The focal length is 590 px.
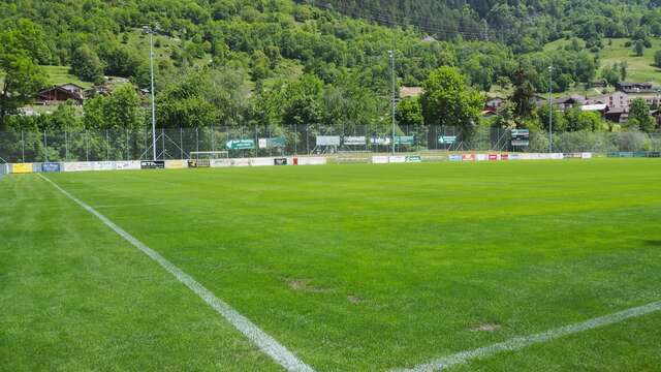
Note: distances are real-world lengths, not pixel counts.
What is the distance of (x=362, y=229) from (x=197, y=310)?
685cm

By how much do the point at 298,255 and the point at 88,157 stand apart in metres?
64.6

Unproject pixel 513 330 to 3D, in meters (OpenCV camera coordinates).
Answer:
(1.80, 1.41, 5.80)

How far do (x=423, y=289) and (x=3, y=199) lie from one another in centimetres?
2155

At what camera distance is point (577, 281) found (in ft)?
25.7

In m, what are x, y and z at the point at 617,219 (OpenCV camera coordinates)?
(6.90, 0.81, 14.26)

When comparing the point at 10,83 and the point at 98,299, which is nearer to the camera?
the point at 98,299

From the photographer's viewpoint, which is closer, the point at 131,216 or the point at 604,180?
the point at 131,216

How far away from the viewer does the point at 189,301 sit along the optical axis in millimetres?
7090

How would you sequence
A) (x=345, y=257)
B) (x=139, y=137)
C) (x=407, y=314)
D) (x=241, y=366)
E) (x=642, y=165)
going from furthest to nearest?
(x=139, y=137)
(x=642, y=165)
(x=345, y=257)
(x=407, y=314)
(x=241, y=366)

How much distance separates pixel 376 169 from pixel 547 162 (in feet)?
93.3

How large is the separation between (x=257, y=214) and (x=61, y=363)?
11449 mm

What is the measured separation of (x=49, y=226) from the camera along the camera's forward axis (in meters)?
14.6

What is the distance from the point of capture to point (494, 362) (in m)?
4.96

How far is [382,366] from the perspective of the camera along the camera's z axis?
4.90 metres

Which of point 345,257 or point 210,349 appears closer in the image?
point 210,349

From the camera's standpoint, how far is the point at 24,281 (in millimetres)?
8273

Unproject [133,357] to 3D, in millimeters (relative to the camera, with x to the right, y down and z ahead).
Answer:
(-1735, 1507, 5223)

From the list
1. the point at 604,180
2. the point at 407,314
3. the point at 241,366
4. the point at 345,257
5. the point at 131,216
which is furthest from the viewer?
the point at 604,180

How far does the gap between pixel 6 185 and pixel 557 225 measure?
32503 mm

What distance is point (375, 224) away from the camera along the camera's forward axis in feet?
45.9

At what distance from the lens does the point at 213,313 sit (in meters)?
6.52

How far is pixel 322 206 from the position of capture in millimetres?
18734
